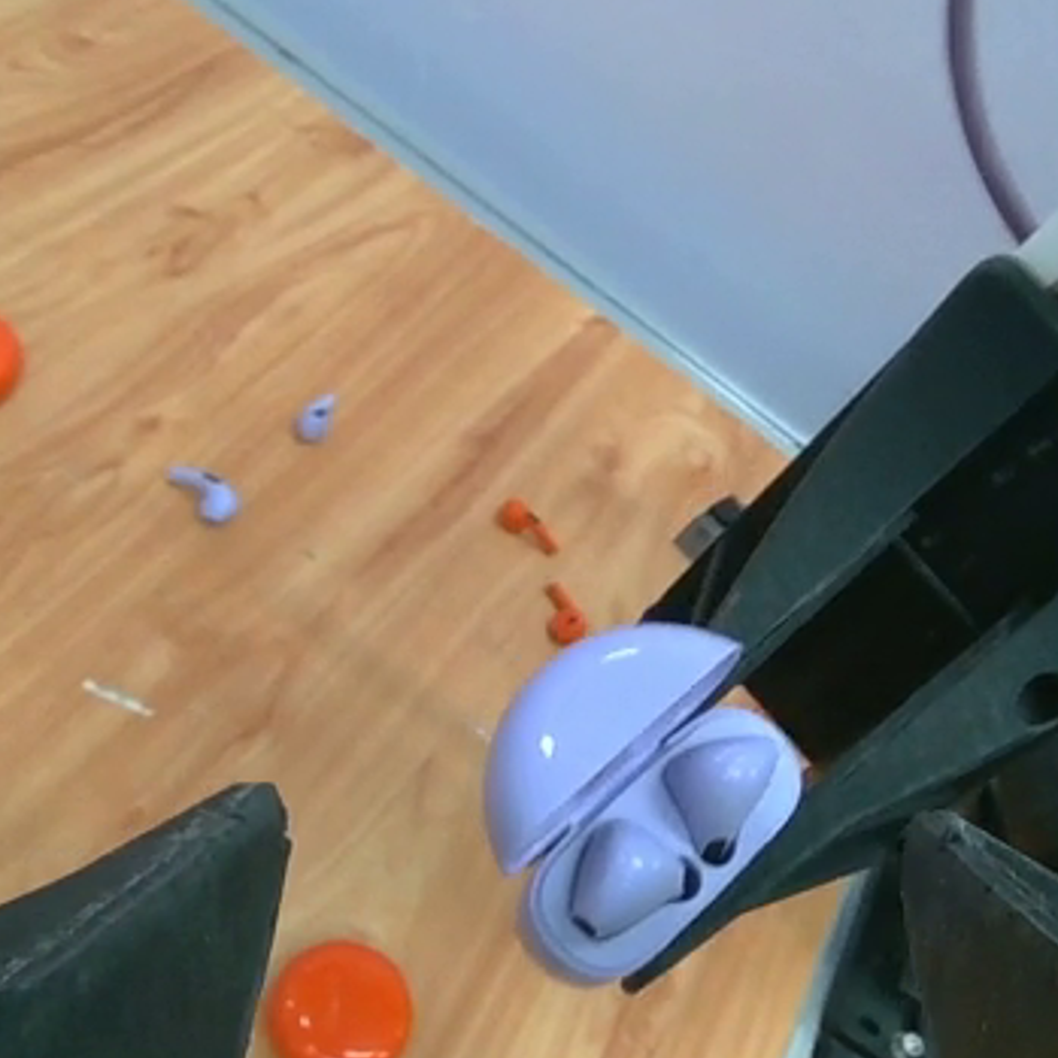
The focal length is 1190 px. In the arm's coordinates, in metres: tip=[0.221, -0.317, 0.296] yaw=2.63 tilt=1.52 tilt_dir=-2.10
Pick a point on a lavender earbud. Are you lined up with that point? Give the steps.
Lavender earbud: at (713, 780)
Where the gripper would land, going straight down: (557, 845)
Gap right in the image ~ 0.020 m
Gap up in the image ~ 0.013 m
Image right, in the arm's axes = (cos(yaw), sin(yaw)) = (cos(2.63), sin(2.63)) = (-0.872, 0.490)
Image up, in the arm's axes = (-sin(yaw), cos(yaw)) = (-0.490, -0.872)
Move = gap right * image right + gap up * image up = 0.020 * (-0.872, 0.490) + 0.013 * (-0.490, -0.872) = (-0.024, -0.002) m
Goal = tip + move = (0.221, -0.317) + (-0.024, -0.002) = (0.197, -0.319) m
Distance to move = sqrt((-0.024)**2 + (-0.002)**2) = 0.024 m
Lined up (within 0.02 m)? 0.024 >= 0.02, so no
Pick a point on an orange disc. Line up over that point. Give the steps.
Orange disc: at (338, 1001)
Where the gripper would land, going straight down: (557, 845)
Gap right in the image ~ 0.027 m, after correcting for the viewing angle (in raw pixels, the point is left of the landing spot)
Gap up in the image ~ 0.071 m, after correcting for the viewing angle (in raw pixels, the point is below the landing spot)
Image right, in the arm's axes = (cos(yaw), sin(yaw)) = (cos(2.63), sin(2.63)) = (-0.872, 0.490)
Image up, in the arm's axes = (-sin(yaw), cos(yaw)) = (-0.490, -0.872)
Move = gap right * image right + gap up * image up = 0.027 * (-0.872, 0.490) + 0.071 * (-0.490, -0.872) = (-0.058, -0.049) m
Goal = tip + move = (0.221, -0.317) + (-0.058, -0.049) = (0.163, -0.366) m
Distance to move = sqrt((-0.058)**2 + (-0.049)**2) = 0.076 m
Already lined up (within 0.02 m)? 0.076 >= 0.02, so no
